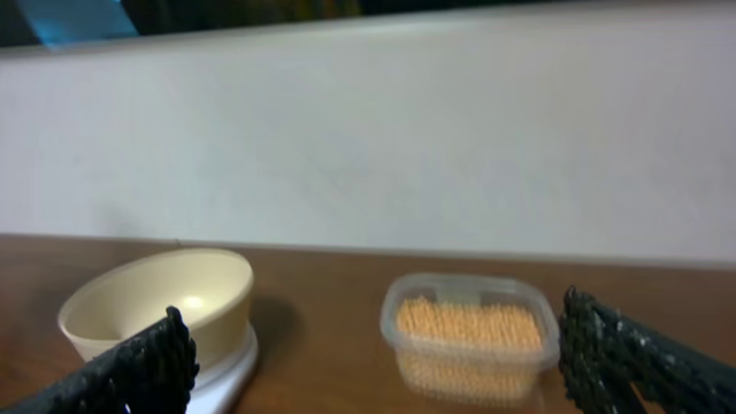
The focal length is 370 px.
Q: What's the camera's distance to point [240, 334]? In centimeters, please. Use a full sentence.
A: The camera is separated from point [240, 334] by 36.9 cm.
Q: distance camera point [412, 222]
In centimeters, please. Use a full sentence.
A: The camera sees point [412, 222] at a depth of 63.6 cm.
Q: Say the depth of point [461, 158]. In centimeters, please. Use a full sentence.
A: Point [461, 158] has a depth from the camera of 58.7 cm.
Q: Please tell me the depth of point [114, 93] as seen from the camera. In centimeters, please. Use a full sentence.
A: Relative to the camera, point [114, 93] sits at a depth of 66.3 cm.
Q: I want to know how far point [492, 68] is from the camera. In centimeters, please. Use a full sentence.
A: Point [492, 68] has a depth from the camera of 53.8 cm.
